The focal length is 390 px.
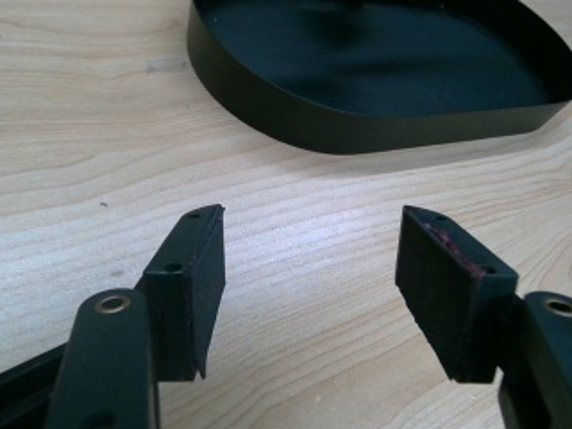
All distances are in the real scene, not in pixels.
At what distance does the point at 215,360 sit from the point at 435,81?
0.791 feet

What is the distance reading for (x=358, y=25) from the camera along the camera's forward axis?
28.5 cm

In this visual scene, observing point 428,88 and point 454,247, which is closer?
point 454,247

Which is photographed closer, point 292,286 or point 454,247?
point 454,247

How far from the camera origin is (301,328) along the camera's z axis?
0.152 metres

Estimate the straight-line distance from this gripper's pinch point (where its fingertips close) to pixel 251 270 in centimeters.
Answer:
5.2

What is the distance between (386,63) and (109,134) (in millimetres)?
191

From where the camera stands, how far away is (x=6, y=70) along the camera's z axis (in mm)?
174

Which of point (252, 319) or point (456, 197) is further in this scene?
point (456, 197)

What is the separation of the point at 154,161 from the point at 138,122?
24mm

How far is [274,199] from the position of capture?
0.182 meters

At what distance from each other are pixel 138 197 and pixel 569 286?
0.735 ft

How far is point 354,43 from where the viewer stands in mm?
271

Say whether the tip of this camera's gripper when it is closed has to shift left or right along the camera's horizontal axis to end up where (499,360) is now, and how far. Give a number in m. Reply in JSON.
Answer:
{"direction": "right", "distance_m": 0.033}

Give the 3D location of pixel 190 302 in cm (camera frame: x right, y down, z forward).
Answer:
(-1.8, 1.7, 7.2)

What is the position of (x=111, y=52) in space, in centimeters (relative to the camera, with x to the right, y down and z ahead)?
(-9.2, -8.5, 20.0)

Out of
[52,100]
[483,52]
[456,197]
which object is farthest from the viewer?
[483,52]

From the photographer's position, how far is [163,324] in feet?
0.238

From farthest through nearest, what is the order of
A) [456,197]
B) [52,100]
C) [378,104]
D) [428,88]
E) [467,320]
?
[428,88]
[378,104]
[456,197]
[52,100]
[467,320]

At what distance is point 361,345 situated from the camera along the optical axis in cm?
15.6

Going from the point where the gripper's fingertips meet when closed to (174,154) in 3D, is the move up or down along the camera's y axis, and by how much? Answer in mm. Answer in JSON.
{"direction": "up", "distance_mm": 35}

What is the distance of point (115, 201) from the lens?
6.15 inches

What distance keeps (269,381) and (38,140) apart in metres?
0.136

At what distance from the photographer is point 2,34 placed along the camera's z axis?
0.184 meters

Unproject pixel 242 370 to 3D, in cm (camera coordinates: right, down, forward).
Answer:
(-1.6, 5.5, 13.7)

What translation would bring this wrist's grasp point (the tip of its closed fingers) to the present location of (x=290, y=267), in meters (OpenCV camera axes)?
(-0.005, 0.015, 0.051)

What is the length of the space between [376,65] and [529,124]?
0.112m
